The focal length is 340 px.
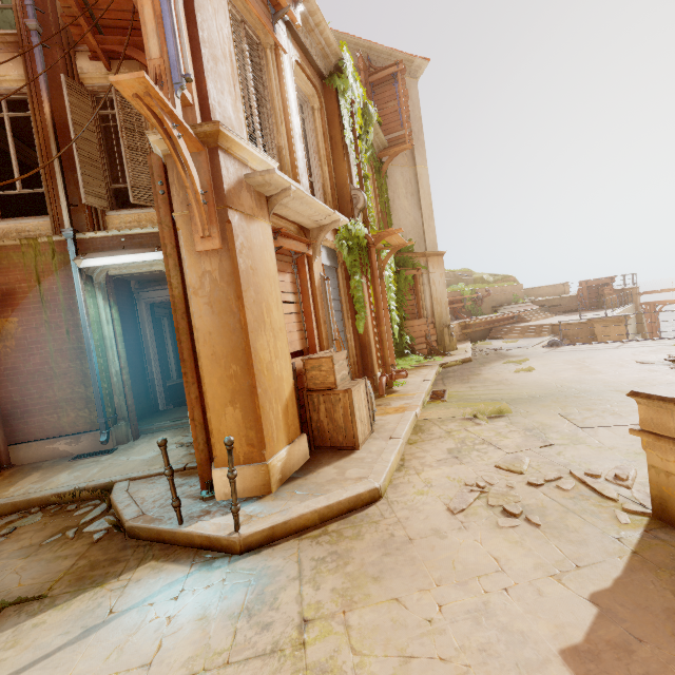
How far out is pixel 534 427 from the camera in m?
5.64

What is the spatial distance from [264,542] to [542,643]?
8.12 ft

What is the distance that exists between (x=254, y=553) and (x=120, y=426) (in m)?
5.56

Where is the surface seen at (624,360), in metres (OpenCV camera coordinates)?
(8.16, 0.64, 9.58)

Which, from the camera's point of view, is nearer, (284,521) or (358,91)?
(284,521)

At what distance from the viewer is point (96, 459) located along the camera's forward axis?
21.7 feet

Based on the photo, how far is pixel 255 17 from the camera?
20.8 feet

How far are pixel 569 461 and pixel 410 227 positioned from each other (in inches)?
490

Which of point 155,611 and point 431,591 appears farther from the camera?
point 155,611

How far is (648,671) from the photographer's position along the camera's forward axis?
1.91m

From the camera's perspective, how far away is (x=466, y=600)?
8.29 feet

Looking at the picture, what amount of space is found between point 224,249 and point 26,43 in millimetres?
7373

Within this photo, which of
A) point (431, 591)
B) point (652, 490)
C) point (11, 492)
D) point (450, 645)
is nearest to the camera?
point (450, 645)

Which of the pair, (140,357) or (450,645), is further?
(140,357)

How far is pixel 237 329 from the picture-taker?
4215 mm

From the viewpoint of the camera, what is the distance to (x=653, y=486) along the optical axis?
309cm

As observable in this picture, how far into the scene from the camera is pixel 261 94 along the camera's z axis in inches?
264

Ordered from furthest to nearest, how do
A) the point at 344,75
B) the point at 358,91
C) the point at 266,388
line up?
1. the point at 358,91
2. the point at 344,75
3. the point at 266,388

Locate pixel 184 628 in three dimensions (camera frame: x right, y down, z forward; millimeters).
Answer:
(-1197, 2267, 2633)

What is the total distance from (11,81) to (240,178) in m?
6.81

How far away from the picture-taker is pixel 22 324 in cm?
684

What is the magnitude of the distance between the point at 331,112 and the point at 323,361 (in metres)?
7.29

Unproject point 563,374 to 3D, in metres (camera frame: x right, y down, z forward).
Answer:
(5.95, 0.98, 8.88)
